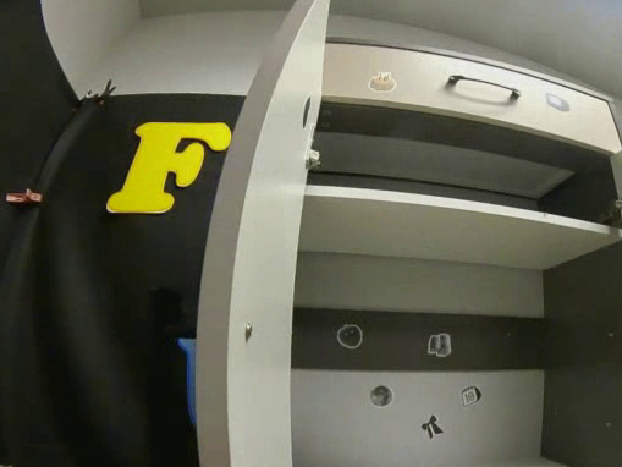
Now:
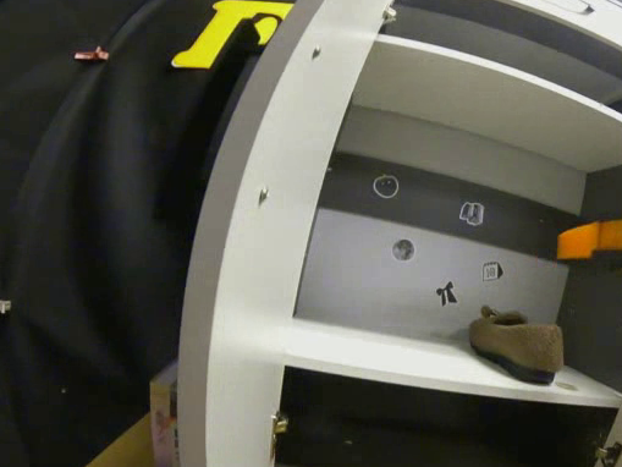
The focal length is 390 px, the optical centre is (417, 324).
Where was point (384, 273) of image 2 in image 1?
[367, 423]
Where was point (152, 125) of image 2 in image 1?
[103, 281]
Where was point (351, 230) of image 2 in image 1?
[327, 388]
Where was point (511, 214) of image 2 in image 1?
[477, 335]
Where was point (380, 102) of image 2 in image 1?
[326, 245]
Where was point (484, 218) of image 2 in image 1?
[452, 346]
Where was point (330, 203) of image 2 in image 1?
[302, 364]
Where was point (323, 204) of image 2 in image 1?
[296, 365]
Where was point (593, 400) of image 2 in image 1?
out of view
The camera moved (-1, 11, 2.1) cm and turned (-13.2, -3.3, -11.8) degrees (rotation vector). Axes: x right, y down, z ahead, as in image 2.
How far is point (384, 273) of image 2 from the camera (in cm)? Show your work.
Match in image 1: (367, 423)
Lens distortion: too large to triangulate
Estimated depth ≈ 68.6 cm
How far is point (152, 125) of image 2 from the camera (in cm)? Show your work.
Match in image 1: (103, 281)
Lens distortion: too large to triangulate
Estimated depth ≈ 60.3 cm
